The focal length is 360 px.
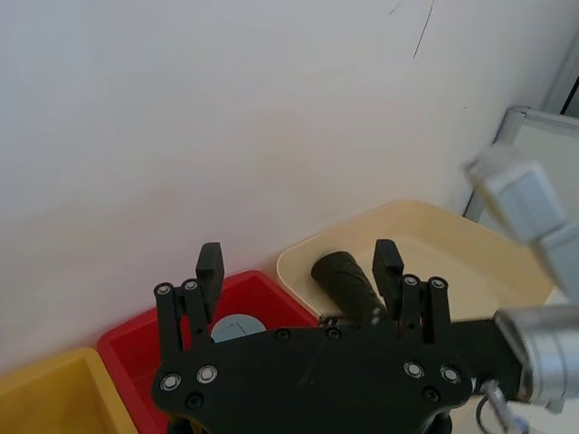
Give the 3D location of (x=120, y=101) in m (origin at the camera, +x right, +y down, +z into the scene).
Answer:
(-0.121, -0.085, 0.252)

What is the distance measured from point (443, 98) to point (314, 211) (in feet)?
0.942

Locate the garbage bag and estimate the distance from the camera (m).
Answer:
(348,286), 0.456 m

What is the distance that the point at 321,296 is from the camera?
484 mm

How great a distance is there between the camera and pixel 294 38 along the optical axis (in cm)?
32.4

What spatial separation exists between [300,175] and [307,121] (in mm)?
64

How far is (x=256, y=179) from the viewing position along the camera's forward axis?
14.64 inches

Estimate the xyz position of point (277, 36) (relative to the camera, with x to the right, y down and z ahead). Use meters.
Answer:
(-0.011, -0.162, 0.311)

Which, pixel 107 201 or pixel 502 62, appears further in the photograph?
pixel 502 62

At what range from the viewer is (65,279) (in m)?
0.283

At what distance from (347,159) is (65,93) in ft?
1.053

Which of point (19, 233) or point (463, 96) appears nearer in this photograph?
point (19, 233)

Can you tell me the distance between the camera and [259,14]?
291mm

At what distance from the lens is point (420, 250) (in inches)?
24.14

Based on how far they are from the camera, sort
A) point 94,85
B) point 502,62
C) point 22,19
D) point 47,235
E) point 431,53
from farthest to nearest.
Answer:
point 502,62 → point 431,53 → point 47,235 → point 94,85 → point 22,19

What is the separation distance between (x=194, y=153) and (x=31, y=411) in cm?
24.4

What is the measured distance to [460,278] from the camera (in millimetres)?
571

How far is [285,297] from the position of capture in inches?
15.02
